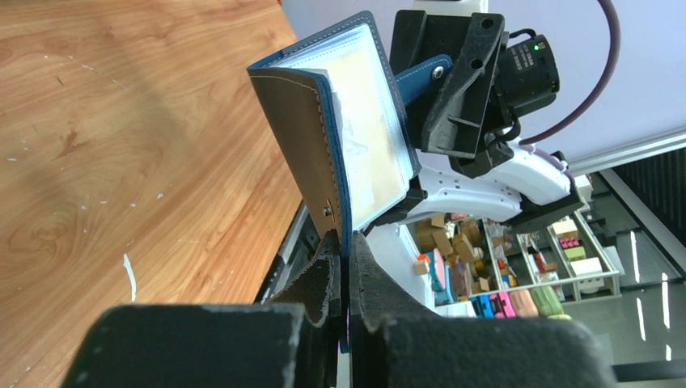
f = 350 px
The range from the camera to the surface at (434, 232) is 416 centimeters.
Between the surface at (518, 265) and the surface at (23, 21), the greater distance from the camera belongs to the surface at (518, 265).
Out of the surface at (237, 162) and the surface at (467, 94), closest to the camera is the surface at (467, 94).
